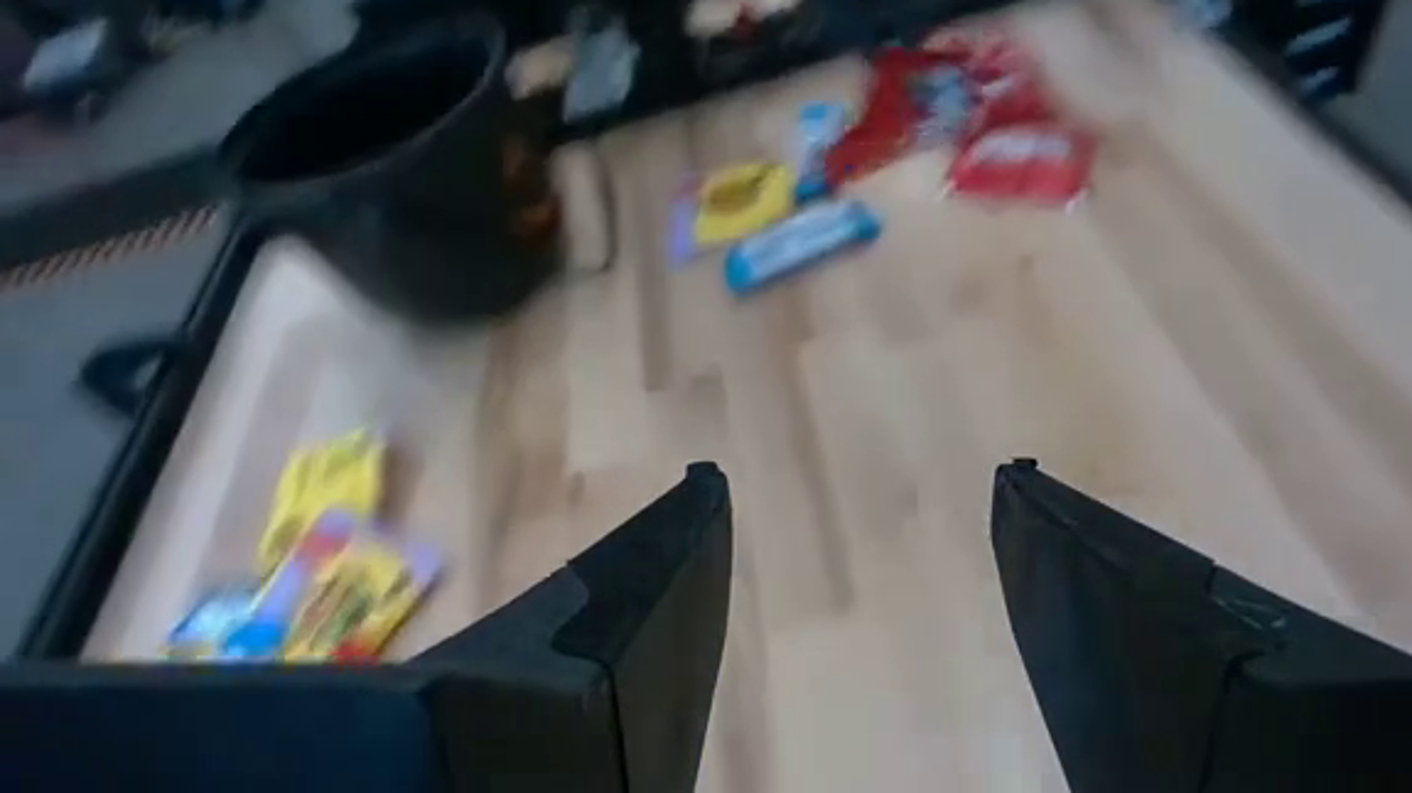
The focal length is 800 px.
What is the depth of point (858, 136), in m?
0.533
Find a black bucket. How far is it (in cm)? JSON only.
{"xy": [347, 138], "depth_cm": 52.3}
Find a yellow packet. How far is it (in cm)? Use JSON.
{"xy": [335, 472], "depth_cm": 44.0}
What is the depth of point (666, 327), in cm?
46.9
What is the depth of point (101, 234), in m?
2.566
